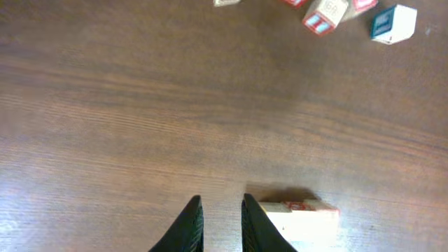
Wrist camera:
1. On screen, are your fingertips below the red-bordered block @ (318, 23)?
yes
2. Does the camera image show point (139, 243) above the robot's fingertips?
no
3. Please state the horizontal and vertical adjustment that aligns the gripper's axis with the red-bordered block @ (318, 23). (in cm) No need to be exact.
right 11 centimetres and up 6 centimetres
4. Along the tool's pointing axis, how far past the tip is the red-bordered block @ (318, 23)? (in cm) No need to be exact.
approx. 21 centimetres
